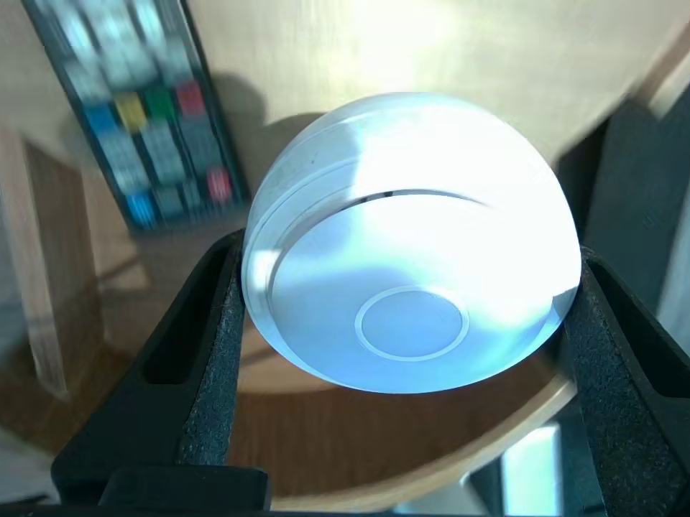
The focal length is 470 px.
Prompt: Can you tell how far point column 630, row 162 is from the camera?
(A) 9 inches
(B) 20 inches
Response: B

Prompt: how much further back is point column 26, row 399 compared to point column 150, row 110
(A) 2 inches
(B) 3 inches
Response: B

Prompt: Which is closer: point column 543, row 377, point column 661, row 26?
(A) point column 661, row 26
(B) point column 543, row 377
Response: A

Prompt: Compare the depth of point column 663, row 59 and point column 151, row 169; which is closer to the camera?
(A) point column 663, row 59
(B) point column 151, row 169
Response: B

Prompt: What's the length of the vector from point column 151, row 169 to point column 663, row 59?
(A) 19 inches
(B) 9 inches
(C) 4 inches
Response: B

